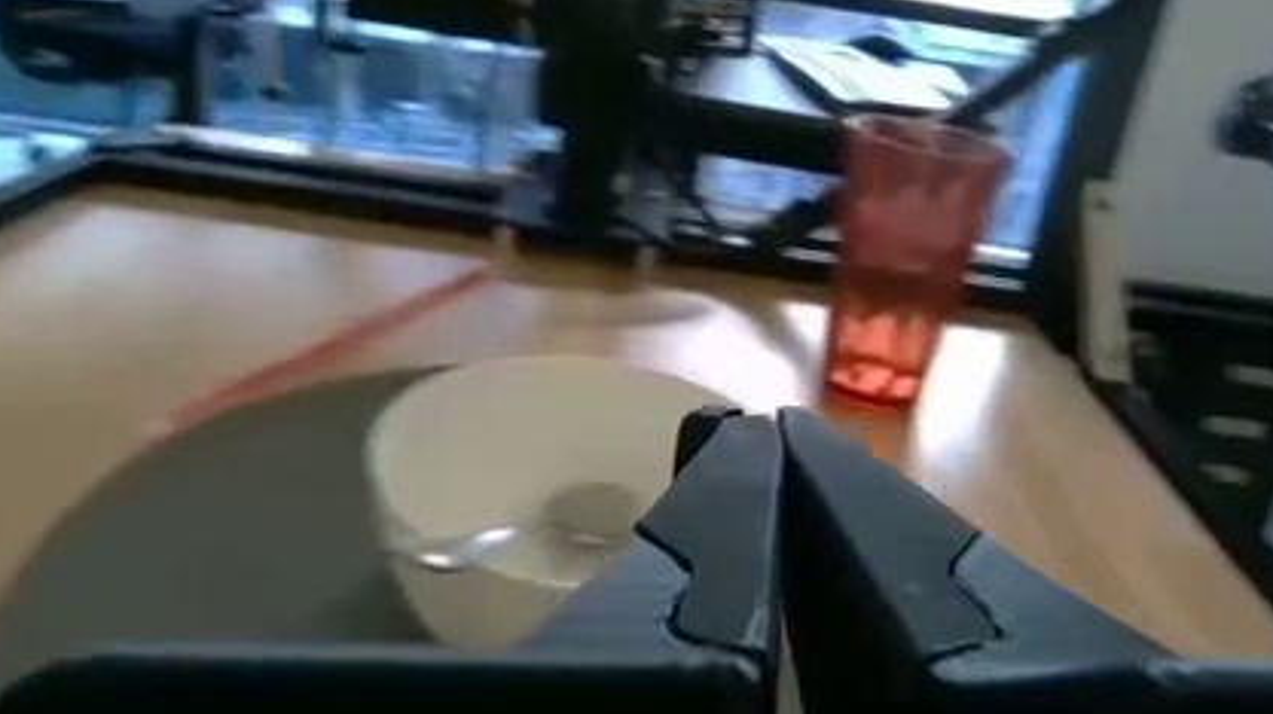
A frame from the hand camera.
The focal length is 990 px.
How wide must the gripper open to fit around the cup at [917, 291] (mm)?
69 mm

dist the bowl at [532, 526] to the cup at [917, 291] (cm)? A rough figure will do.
26 cm

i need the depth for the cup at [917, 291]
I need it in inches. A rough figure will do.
22 in

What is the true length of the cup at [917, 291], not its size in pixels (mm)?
164 mm

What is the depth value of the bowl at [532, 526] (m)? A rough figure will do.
0.42 m

